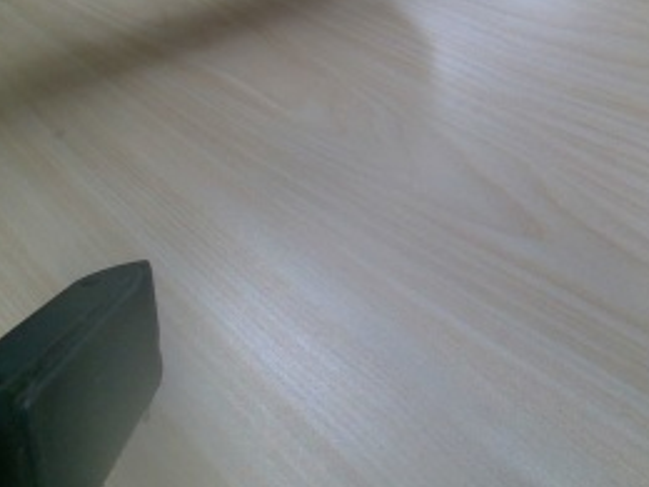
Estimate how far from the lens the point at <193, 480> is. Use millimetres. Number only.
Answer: 155
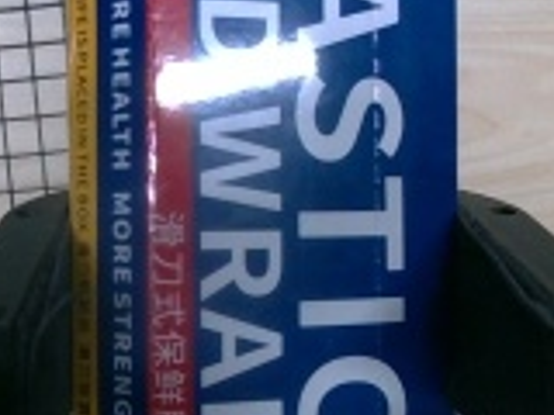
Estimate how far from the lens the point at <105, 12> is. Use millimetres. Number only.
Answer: 80
